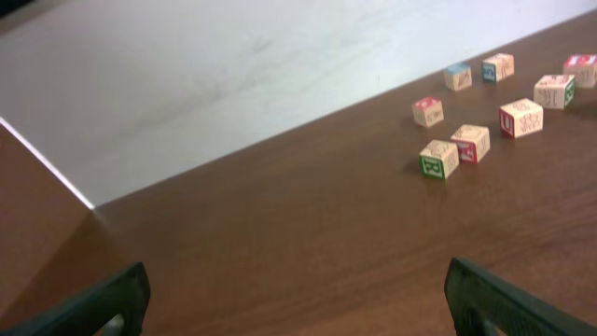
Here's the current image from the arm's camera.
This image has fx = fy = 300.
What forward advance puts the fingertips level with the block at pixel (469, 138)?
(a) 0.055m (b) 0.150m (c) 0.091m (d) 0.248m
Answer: (d)
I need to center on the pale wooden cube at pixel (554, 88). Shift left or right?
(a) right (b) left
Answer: (a)
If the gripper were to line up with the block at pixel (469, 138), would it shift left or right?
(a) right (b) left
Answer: (a)
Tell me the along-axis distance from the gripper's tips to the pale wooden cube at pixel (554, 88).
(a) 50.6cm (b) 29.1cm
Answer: (b)
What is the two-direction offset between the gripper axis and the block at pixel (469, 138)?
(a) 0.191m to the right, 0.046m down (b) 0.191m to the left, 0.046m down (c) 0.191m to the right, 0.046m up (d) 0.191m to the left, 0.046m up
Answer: (a)
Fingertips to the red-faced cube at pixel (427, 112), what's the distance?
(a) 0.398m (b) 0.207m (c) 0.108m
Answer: (a)
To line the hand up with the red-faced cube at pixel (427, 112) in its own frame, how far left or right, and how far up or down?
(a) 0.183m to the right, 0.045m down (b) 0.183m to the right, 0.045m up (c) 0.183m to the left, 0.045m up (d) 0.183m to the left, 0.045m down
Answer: (a)
